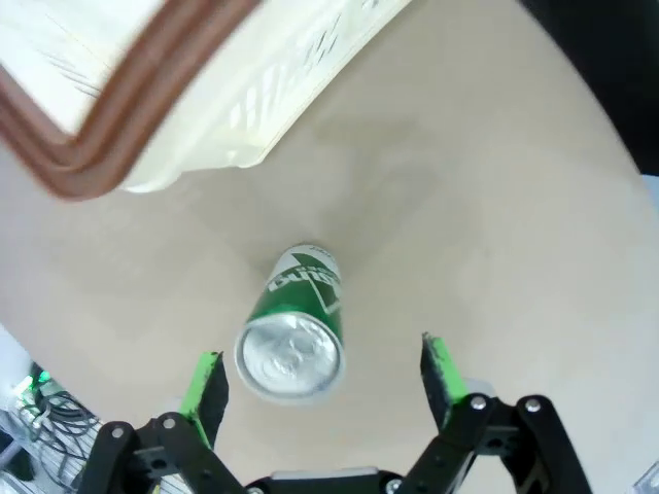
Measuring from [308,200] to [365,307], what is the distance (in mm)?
100

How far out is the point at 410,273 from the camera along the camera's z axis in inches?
11.82

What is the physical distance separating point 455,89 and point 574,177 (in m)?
0.133

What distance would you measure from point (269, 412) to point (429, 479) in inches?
11.72

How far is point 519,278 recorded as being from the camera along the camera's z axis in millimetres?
301

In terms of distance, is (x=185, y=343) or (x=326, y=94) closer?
(x=326, y=94)

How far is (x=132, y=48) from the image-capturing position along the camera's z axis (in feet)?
0.228

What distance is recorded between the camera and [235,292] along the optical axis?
306 millimetres

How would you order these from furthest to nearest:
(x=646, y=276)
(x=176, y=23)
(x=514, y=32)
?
(x=646, y=276)
(x=514, y=32)
(x=176, y=23)

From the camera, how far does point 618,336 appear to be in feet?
1.046

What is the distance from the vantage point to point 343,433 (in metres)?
0.346

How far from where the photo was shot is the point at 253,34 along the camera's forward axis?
3.20 inches

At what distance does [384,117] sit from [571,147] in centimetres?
17.0

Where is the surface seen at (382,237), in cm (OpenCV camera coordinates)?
(4.1, -1.3, 29.2)

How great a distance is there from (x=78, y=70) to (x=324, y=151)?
0.239 meters

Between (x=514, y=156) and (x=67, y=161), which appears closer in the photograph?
(x=67, y=161)

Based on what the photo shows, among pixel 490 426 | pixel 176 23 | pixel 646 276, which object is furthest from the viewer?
pixel 646 276

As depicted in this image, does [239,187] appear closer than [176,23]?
No

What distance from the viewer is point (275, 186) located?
282mm

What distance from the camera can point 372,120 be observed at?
10.56 inches

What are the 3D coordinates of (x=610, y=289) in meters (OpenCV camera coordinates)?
(0.285, 0.036, 0.304)

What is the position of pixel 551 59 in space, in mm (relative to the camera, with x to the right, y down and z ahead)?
(188, -166, 248)

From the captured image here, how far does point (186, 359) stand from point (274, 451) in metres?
0.136
